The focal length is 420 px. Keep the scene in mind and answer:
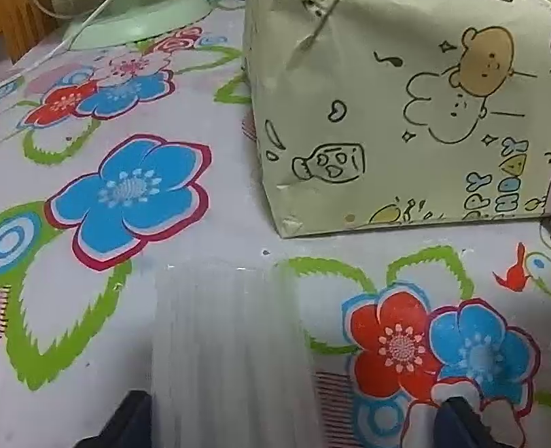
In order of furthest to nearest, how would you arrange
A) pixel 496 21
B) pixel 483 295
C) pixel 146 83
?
1. pixel 146 83
2. pixel 483 295
3. pixel 496 21

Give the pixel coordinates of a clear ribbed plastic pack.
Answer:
(234, 421)

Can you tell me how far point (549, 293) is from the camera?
14.2cm

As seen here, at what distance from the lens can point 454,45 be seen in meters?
0.105

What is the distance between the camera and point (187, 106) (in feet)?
0.844

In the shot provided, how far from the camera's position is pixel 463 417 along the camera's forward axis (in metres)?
0.091

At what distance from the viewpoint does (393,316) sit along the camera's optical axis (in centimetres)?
13.8

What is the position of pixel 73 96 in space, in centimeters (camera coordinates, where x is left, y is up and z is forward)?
(15.6, 10.4, 28.9)

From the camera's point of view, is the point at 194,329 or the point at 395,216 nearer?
the point at 194,329

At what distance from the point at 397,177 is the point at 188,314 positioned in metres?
0.086

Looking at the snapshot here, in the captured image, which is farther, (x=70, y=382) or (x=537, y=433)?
(x=70, y=382)

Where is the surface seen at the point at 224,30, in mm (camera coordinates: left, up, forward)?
(51, 193, 381)

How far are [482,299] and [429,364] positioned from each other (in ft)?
0.123

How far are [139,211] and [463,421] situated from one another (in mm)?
154

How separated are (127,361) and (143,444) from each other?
3.9 centimetres

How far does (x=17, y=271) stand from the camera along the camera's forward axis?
0.527 feet

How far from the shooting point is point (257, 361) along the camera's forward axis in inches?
4.84

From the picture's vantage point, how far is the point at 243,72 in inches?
11.61
